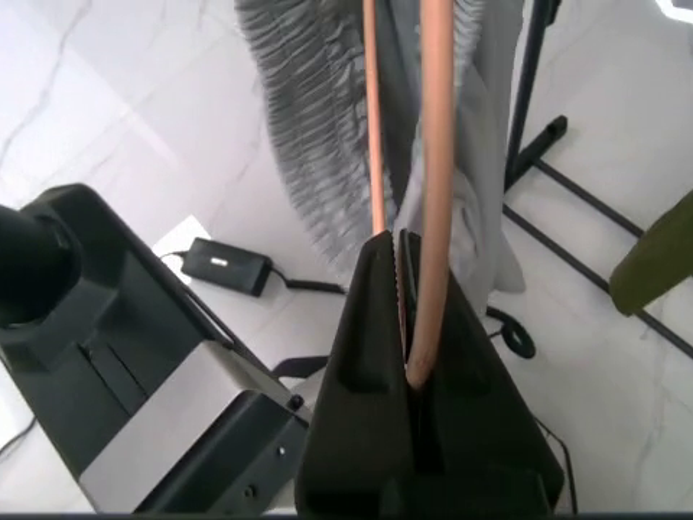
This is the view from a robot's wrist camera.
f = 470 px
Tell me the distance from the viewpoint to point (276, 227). 116.8 cm
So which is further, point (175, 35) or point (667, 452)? Point (175, 35)
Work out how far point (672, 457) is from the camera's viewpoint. 86.1 cm
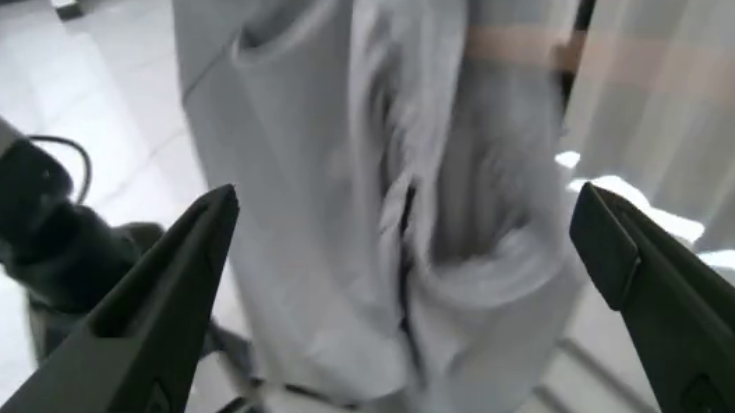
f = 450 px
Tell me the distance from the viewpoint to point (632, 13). 117.8 cm
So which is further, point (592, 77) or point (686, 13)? Point (592, 77)
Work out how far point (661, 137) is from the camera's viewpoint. 128.4 cm
